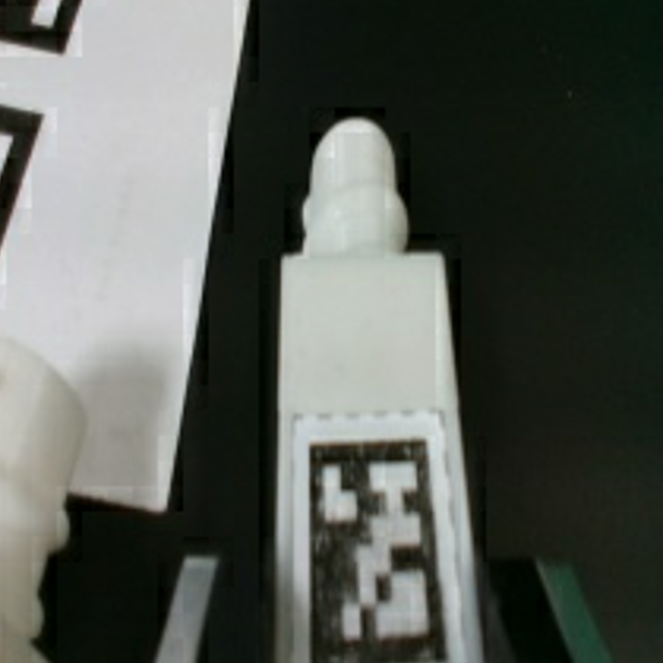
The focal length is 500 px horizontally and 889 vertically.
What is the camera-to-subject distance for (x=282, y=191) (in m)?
0.135

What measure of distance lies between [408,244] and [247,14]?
6.8 cm

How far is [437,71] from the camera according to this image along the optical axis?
6.04 inches

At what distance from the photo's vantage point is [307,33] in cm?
15.5

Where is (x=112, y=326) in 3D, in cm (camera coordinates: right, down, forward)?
(-5.2, -0.1, 11.9)

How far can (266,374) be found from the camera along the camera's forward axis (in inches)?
4.61

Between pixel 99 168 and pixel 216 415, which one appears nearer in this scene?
pixel 216 415

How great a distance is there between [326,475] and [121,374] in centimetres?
6.4

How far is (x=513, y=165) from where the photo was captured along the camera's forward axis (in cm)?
14.2

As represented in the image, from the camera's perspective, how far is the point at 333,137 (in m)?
0.104

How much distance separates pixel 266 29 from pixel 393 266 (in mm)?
85

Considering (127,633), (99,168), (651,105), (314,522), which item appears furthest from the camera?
(651,105)

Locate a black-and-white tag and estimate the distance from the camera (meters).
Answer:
(377, 544), 0.074 meters

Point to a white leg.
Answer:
[367, 361]

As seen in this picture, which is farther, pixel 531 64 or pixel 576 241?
pixel 531 64

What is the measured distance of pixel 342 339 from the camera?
0.085 metres

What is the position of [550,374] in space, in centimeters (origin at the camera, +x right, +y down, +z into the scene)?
(5.4, 0.6, 12.2)

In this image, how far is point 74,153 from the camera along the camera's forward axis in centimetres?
13.5

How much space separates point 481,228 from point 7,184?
12.4 cm
